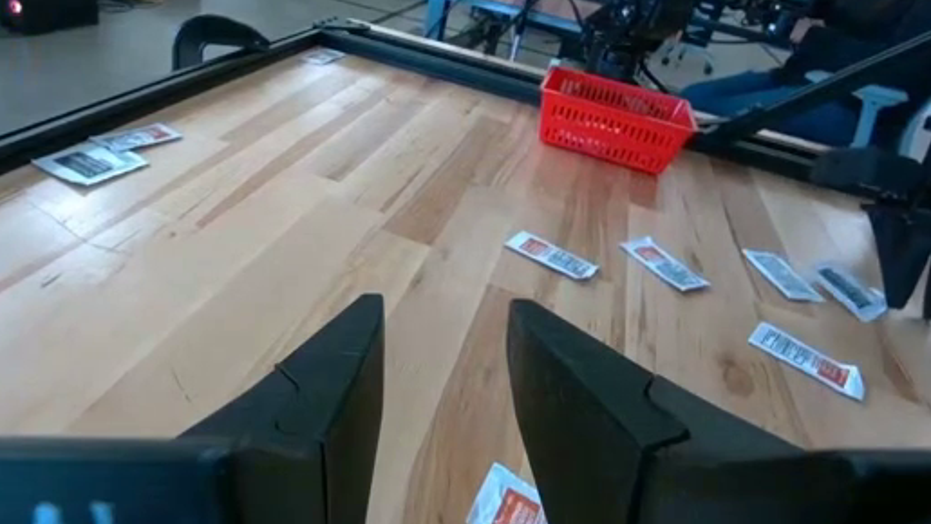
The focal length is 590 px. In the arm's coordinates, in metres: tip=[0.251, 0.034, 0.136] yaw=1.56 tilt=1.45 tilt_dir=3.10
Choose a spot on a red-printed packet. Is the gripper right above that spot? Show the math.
Red-printed packet: at (505, 517)
Going straight down, the gripper lands: below the picture
Offset right in the picture ≈ 0.058 m
Offset up in the picture ≈ 0.070 m
Picture right, in the arm's axes = (cos(yaw), sin(yaw)) = (cos(1.56), sin(1.56)) = (0.011, 1.000)
Picture up, in the arm's axes = (-sin(yaw), cos(yaw)) = (-1.000, 0.011)
Move = offset right × picture right + offset up × picture up = 0.058 × (0.011, 1.000) + 0.070 × (-1.000, 0.011) = (-0.069, 0.059) m
Target = tip + move = (0.251, 0.034) + (-0.069, 0.059) = (0.182, 0.093) m
Length of the move = √((-0.069)² + 0.059²) = 0.091 m
Lined up (within 0.02 m)? 0.091 ≥ 0.02, so no
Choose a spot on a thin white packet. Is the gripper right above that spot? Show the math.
Thin white packet: at (836, 374)
Going straight down, the gripper lands: below the picture
Offset right in the picture ≈ 0.286 m
Offset up in the picture ≈ 0.189 m
Picture right, in the arm's axes = (cos(yaw), sin(yaw)) = (cos(1.56), sin(1.56)) = (0.011, 1.000)
Picture up, in the arm's axes = (-sin(yaw), cos(yaw)) = (-1.000, 0.011)
Move = offset right × picture right + offset up × picture up = 0.286 × (0.011, 1.000) + 0.189 × (-1.000, 0.011) = (-0.186, 0.288) m
Target = tip + move = (0.251, 0.034) + (-0.186, 0.288) = (0.065, 0.322) m
Length of the move = √((-0.186)² + 0.288²) = 0.343 m
Lined up (within 0.02 m)? 0.343 ≥ 0.02, so no
